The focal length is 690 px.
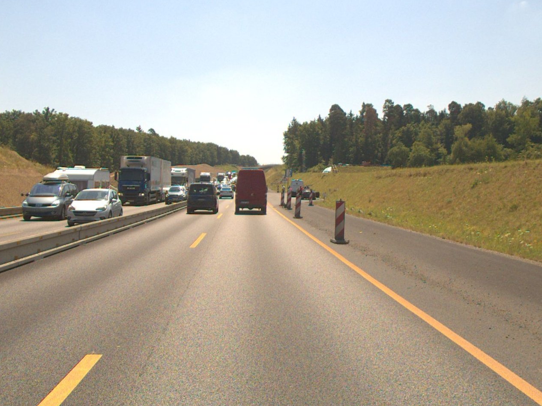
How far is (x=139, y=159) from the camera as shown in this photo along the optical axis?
58467 mm

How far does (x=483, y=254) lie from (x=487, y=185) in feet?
63.1

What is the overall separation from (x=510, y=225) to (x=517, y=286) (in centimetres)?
1599

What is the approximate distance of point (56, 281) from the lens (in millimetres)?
11341

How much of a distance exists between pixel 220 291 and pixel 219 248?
7483mm

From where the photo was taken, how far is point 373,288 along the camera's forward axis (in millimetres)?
11186

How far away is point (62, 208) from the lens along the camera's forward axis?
32.1 m

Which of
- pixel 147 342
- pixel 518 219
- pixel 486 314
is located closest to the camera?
pixel 147 342

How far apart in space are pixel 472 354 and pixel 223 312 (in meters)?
3.26

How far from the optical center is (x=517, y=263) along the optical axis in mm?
15531

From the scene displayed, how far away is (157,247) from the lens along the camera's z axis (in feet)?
60.3

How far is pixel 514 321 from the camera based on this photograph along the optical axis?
851cm

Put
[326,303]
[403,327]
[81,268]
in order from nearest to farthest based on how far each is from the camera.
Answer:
[403,327], [326,303], [81,268]

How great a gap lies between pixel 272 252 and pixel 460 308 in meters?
8.38

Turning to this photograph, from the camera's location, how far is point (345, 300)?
9810 mm

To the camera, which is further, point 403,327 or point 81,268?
point 81,268

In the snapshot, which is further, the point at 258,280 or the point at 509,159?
the point at 509,159

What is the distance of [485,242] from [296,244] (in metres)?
6.95

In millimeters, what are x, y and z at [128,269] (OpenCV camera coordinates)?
(-2777, 1231, 13423)

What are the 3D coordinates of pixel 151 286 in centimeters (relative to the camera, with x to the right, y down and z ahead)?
(-189, 126, 1097)

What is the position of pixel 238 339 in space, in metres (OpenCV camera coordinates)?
(-0.33, 1.34, 7.13)

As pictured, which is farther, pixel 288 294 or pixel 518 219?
pixel 518 219

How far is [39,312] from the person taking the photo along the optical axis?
8654 mm
